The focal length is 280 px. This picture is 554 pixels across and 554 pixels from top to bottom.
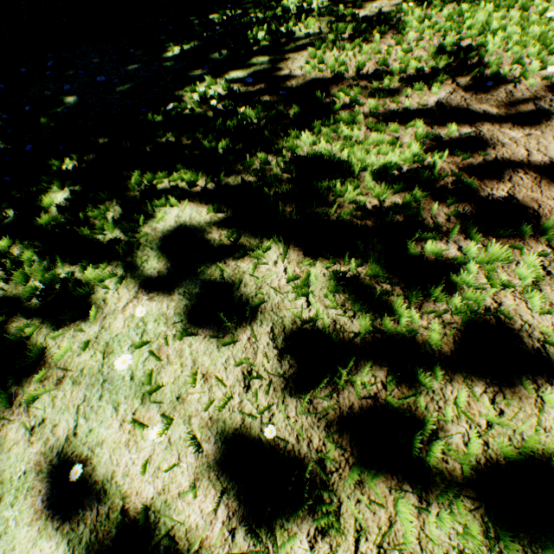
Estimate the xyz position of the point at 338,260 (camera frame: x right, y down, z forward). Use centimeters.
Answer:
(39, -10, 176)

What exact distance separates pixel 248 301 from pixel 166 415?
72 cm

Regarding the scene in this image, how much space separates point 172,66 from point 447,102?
3.42 meters

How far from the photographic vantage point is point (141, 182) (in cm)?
237

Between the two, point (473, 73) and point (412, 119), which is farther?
point (473, 73)

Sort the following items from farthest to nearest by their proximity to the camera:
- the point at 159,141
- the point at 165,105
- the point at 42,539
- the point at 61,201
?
1. the point at 165,105
2. the point at 159,141
3. the point at 61,201
4. the point at 42,539

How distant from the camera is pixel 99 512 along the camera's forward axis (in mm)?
1218

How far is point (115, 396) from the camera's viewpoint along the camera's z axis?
1457 millimetres

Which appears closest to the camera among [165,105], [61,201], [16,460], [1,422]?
[16,460]

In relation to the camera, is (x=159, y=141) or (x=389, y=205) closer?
(x=389, y=205)

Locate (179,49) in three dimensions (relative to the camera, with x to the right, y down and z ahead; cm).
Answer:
(-141, -330, 402)

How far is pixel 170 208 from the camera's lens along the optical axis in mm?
2176

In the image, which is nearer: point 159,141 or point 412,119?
point 412,119

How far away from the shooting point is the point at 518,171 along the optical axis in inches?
81.1

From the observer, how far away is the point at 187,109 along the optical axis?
2986 millimetres

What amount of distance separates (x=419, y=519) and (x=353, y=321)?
0.86 meters

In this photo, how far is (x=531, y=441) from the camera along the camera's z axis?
119 centimetres

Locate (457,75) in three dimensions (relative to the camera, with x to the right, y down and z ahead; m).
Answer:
(1.82, -2.03, 2.80)

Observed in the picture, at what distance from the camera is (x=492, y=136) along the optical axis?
2.30 m

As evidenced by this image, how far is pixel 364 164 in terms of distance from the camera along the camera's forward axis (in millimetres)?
2129

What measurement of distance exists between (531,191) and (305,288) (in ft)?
5.90

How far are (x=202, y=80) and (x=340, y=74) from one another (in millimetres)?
1642

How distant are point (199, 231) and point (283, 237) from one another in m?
0.62
